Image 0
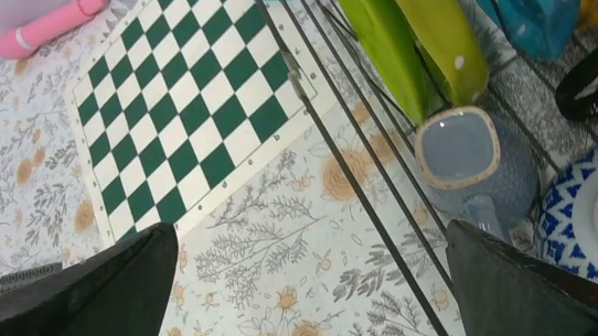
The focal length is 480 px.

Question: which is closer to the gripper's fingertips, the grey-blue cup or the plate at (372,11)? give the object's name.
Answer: The grey-blue cup

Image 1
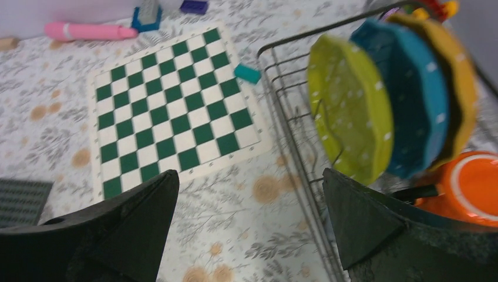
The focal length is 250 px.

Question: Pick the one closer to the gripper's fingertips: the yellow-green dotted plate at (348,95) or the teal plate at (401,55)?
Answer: The yellow-green dotted plate

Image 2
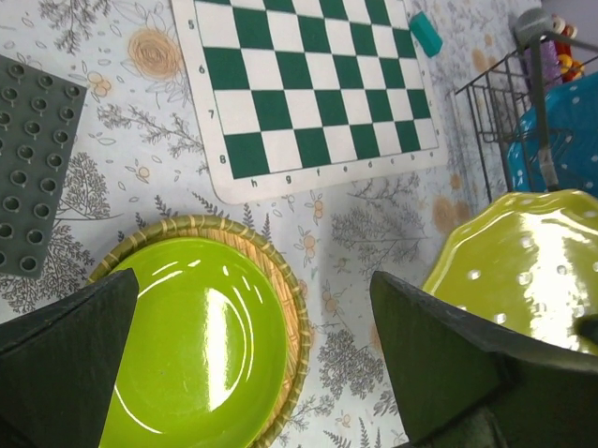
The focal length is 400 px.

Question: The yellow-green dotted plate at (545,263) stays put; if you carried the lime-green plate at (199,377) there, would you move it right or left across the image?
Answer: Right

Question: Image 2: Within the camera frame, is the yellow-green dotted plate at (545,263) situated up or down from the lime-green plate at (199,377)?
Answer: Up

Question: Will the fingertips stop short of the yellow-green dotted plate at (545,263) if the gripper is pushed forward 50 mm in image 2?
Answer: Yes

